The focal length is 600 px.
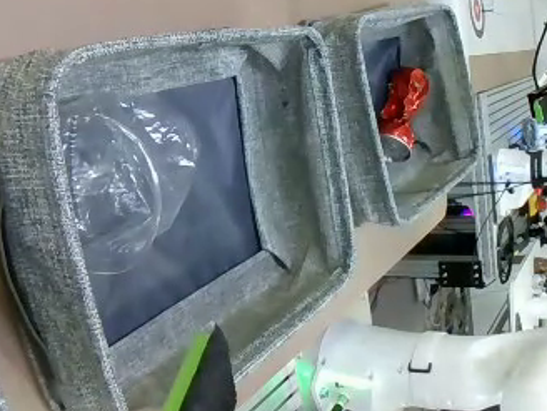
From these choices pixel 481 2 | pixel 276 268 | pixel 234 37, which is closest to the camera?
pixel 234 37

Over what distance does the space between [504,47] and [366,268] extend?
166.0cm

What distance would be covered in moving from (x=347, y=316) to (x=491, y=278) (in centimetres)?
108.2

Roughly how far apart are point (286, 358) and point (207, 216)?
181mm

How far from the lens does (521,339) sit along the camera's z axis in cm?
79.4

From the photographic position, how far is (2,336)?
333 millimetres

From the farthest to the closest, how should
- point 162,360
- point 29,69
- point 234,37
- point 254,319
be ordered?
point 254,319 > point 162,360 > point 234,37 > point 29,69

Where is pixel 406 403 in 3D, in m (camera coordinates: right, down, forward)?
(0.187, 0.290, 0.835)

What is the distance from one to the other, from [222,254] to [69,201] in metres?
0.231

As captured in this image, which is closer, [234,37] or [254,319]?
[234,37]

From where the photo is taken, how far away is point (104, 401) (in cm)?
31.3

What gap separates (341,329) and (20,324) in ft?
2.100

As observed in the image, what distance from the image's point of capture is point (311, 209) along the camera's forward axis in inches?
21.17

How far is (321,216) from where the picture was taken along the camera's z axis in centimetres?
53.4

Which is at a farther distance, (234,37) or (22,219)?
(234,37)

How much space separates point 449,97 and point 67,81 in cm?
56.7

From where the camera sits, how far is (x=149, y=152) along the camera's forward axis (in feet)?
1.392

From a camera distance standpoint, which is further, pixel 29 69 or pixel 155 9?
pixel 155 9

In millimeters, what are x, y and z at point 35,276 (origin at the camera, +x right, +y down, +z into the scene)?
(-130, 38, 310)

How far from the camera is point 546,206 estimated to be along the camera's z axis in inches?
91.90

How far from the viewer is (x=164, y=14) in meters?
0.443

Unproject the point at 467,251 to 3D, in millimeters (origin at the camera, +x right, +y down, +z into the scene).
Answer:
(648, 158, 1954)

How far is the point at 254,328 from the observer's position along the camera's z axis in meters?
0.467
